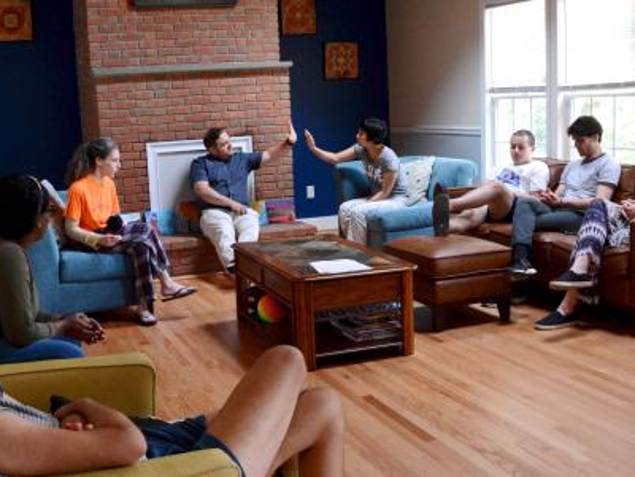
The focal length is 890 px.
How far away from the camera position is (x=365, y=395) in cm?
370

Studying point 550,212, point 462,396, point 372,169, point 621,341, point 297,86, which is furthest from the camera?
point 297,86

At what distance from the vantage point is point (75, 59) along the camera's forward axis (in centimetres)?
729

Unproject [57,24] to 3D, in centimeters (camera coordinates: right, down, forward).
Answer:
(-211, -173, 717)

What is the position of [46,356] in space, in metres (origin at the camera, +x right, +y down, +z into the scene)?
(-0.80, 0.35, 2.62)

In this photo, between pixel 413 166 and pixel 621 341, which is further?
pixel 413 166

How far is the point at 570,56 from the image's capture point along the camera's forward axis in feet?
20.4

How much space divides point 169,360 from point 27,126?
12.1 ft

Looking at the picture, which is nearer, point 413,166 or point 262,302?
point 262,302

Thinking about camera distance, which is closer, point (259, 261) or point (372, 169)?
point (259, 261)

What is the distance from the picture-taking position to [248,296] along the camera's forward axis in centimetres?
496

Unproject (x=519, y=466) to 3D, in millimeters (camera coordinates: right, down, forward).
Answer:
(659, 743, 2943)

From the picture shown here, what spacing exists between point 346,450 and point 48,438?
1.63 meters

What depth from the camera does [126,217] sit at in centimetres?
661

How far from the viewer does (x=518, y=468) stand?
293 centimetres

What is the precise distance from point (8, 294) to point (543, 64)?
4.90 m

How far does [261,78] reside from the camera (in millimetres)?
7034

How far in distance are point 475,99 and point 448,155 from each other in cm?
63

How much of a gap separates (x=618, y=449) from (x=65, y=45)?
567 centimetres

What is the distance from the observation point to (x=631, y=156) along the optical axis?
576cm

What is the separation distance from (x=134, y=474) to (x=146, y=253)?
345 cm

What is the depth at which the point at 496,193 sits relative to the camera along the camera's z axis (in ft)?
17.7

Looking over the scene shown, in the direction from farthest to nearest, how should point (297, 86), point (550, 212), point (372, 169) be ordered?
point (297, 86), point (372, 169), point (550, 212)
